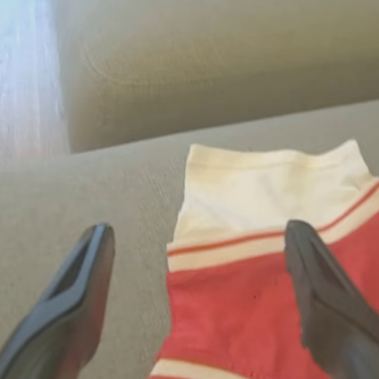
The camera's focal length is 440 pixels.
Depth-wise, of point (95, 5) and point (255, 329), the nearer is point (255, 329).
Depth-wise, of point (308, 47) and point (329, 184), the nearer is point (329, 184).
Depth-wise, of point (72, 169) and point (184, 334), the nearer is point (184, 334).
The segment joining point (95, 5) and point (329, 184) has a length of 48.8 centimetres.
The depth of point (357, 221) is 27.9 centimetres.
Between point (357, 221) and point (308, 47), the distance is 36.6 centimetres.
